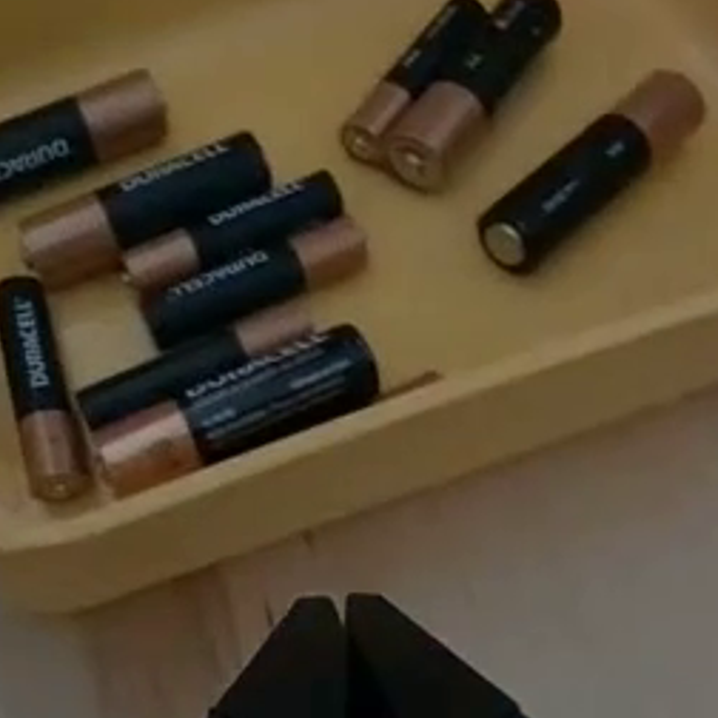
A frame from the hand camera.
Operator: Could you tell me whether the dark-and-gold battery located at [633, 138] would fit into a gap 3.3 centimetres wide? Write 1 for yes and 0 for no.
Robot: 1
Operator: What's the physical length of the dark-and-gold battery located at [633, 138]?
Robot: 5.2 centimetres.
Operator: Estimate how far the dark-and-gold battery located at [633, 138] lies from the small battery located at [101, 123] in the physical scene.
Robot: 10.2 centimetres.
